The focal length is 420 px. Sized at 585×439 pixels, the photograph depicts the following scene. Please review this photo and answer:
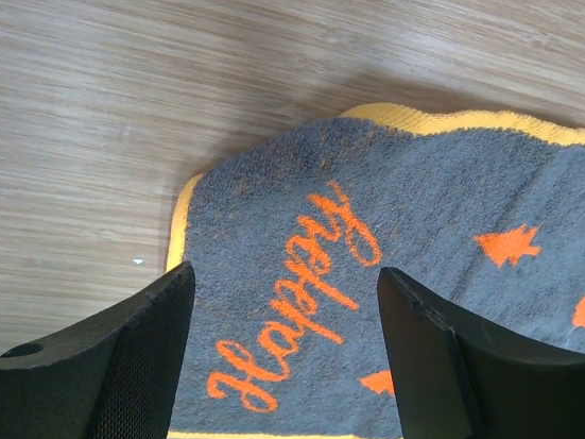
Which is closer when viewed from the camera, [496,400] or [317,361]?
[496,400]

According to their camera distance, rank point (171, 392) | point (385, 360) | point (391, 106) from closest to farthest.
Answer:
point (171, 392)
point (391, 106)
point (385, 360)

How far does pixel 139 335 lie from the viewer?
9.4cm

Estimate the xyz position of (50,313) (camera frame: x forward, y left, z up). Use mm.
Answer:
(205, 119, -46)

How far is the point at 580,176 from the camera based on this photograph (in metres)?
0.194

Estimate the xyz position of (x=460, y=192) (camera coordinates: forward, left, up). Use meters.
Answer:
(0.191, -0.078, 0.012)

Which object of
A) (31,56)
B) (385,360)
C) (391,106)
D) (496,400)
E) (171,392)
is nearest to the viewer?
(496,400)

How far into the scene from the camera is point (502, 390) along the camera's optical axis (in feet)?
0.204

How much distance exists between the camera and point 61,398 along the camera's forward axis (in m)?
0.062

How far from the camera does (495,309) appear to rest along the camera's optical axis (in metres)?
0.242

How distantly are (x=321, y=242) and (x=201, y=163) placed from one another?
68 millimetres

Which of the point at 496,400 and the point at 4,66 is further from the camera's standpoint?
the point at 4,66

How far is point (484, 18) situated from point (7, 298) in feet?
0.775

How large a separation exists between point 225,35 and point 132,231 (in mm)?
92

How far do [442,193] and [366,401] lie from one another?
6.45 inches

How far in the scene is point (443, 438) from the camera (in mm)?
86

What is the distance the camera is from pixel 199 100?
0.154m

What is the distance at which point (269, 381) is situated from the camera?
25.6 cm

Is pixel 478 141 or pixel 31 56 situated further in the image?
pixel 478 141

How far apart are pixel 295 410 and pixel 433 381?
21.0 cm

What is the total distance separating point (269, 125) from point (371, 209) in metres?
0.062

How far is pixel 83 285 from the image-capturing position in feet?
0.647

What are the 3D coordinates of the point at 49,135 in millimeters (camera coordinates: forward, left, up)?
(155, 90, 31)
